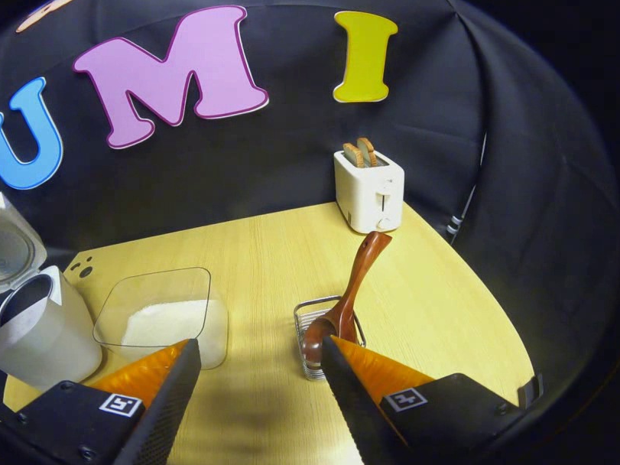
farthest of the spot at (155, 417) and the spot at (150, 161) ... the spot at (150, 161)
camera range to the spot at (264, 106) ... 0.457m
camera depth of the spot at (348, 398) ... 0.091m
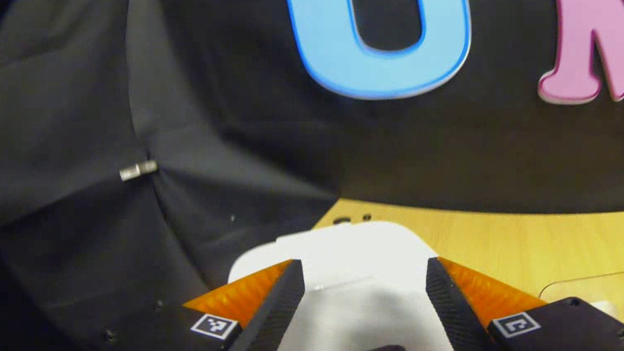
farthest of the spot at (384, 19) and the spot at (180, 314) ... the spot at (384, 19)
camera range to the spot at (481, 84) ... 0.317m
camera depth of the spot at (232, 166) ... 0.711m
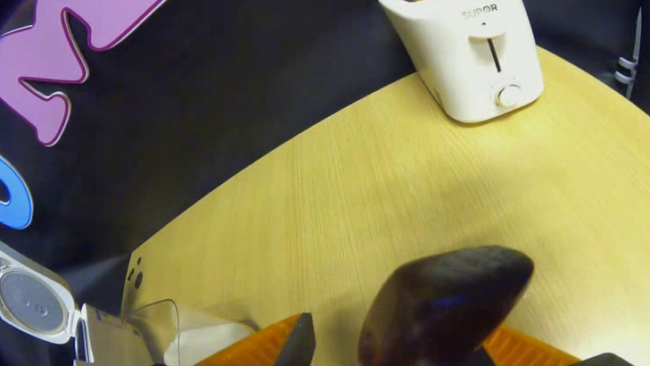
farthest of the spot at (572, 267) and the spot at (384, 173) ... the spot at (384, 173)
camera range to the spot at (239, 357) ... 0.093m
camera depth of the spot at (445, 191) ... 0.267m
